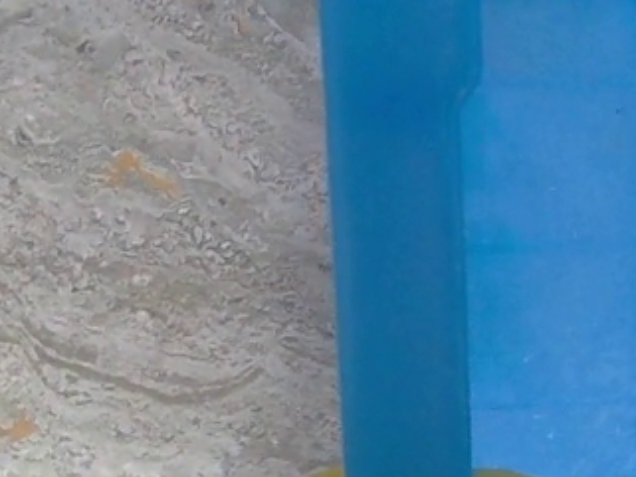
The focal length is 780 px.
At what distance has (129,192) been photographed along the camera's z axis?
170 millimetres

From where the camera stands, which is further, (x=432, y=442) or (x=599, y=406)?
(x=599, y=406)

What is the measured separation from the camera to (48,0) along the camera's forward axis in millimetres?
167

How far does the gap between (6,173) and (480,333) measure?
4.13 inches

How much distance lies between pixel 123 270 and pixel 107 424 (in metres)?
0.035

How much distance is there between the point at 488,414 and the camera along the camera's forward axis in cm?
16.1

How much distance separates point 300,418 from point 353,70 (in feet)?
0.426

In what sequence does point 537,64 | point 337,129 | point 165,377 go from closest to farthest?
point 337,129 < point 537,64 < point 165,377

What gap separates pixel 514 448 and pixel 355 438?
0.115 meters

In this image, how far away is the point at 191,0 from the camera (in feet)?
0.536

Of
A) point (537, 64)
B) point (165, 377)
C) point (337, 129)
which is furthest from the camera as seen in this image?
point (165, 377)

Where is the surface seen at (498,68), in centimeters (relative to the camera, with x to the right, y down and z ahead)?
(3.6, -3.4, 15.1)

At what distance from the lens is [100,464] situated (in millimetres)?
179

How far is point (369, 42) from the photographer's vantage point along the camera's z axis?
53 millimetres

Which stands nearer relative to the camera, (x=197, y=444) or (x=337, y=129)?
(x=337, y=129)

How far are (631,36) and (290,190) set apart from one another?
0.076 m

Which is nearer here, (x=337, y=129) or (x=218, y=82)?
(x=337, y=129)

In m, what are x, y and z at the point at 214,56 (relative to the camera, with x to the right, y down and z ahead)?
(-0.021, -0.038, 0.164)

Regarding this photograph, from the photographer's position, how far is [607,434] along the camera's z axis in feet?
0.524

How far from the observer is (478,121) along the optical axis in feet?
0.501

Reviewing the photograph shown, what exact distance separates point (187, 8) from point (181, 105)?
0.79 inches

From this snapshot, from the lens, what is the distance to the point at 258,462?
0.575ft

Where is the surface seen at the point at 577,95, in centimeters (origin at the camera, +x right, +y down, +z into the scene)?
(5.2, -2.9, 15.0)
